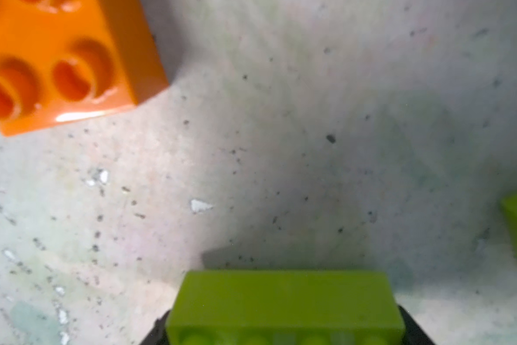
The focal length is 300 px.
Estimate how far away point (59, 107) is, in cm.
6.2
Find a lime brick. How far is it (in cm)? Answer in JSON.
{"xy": [285, 301], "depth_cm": 8.2}
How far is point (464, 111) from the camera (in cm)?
7.9
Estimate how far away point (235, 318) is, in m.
0.079
